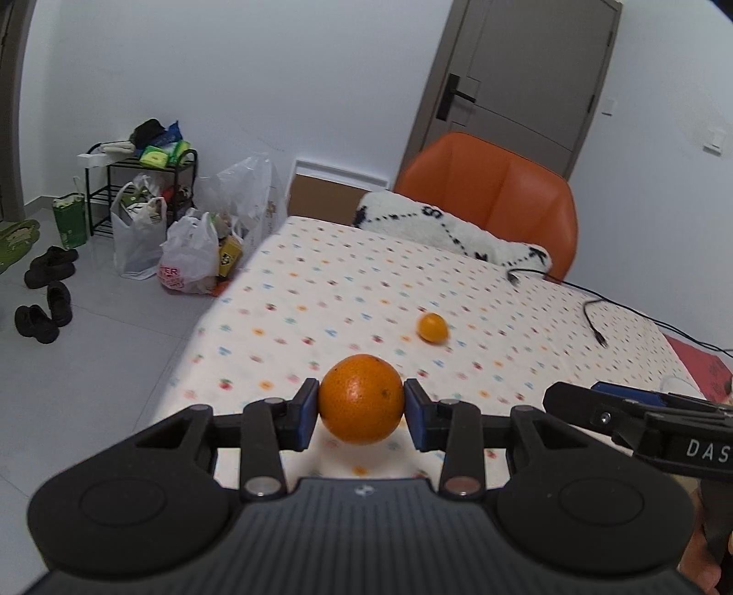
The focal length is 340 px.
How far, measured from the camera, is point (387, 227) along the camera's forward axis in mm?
731

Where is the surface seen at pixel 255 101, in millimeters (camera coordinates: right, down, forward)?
(-505, -954, 1331)

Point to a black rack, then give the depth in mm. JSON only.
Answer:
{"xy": [176, 183], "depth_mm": 1328}

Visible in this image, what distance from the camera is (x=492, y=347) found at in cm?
30.3

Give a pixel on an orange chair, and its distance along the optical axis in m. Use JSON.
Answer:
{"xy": [500, 192], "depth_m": 0.808}

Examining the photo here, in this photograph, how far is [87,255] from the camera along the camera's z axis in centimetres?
133.4

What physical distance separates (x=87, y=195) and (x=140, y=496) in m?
1.98

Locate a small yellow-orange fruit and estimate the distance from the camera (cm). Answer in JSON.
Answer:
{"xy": [432, 327], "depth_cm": 27.8}

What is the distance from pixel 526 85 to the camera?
1.25 metres

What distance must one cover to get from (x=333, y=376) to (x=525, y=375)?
21.6 centimetres

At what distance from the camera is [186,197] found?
4.747 feet

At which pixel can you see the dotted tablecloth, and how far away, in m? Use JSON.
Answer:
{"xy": [321, 293], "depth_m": 0.302}

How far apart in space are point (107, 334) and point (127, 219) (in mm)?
517

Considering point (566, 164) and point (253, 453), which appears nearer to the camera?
point (253, 453)

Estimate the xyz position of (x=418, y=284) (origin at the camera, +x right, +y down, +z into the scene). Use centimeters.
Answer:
(5.9, -2.3, 36.2)

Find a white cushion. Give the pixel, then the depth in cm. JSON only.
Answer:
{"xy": [440, 229], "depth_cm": 73.4}

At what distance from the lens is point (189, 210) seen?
1.33 m

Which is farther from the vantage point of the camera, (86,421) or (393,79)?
(393,79)

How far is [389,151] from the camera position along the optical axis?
4.907 ft

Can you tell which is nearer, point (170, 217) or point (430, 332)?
point (430, 332)

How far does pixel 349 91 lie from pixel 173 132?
0.86 m

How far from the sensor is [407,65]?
4.092 feet
